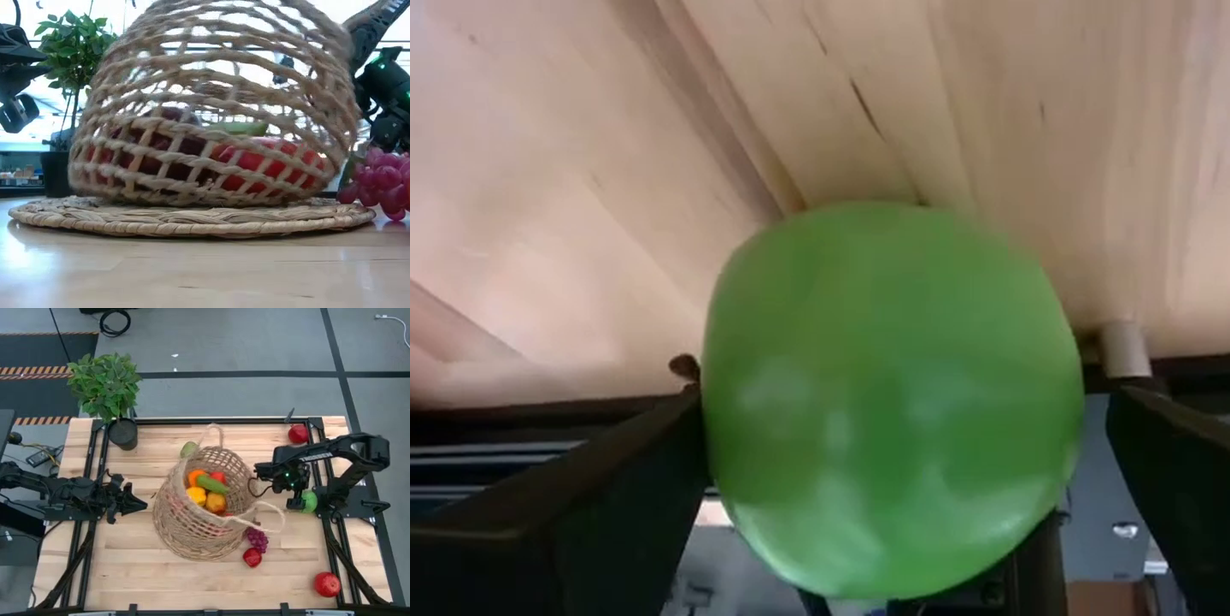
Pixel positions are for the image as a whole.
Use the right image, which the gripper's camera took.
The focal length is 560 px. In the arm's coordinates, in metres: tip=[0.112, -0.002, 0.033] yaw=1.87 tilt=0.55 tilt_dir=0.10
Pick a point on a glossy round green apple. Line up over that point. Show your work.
Glossy round green apple: at (891, 397)
Spot straight below the gripper: (920, 405)
Offset right in the picture ≈ -0.006 m
Offset up in the picture ≈ 0.019 m
Picture right, in the arm's axes = (cos(yaw), sin(yaw)) = (cos(1.87), sin(1.87)) = (-0.295, 0.956)
Picture up, in the arm's axes = (-sin(yaw), cos(yaw)) = (-0.956, -0.295)
Move = offset right * picture right + offset up * picture up = -0.006 * (-0.295, 0.956) + 0.019 * (-0.956, -0.295) = (-0.016, -0.011) m
Target = tip + move = (0.112, -0.002) + (-0.016, -0.011) = (0.096, -0.013) m
Distance to move = sqrt((-0.016)^2 + (-0.011)^2) = 0.019 m
Lined up before moving (within 0.02 m)? 0.019 < 0.02, so yes
